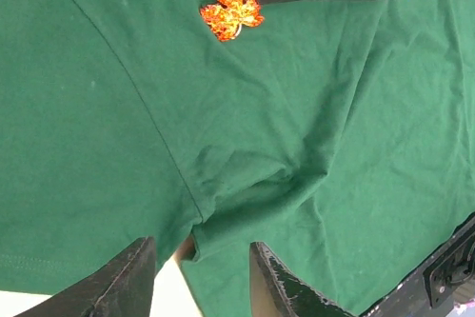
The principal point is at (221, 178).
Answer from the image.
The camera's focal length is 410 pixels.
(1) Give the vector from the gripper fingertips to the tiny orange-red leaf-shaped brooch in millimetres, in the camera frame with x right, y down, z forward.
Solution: (18, -140, 133)
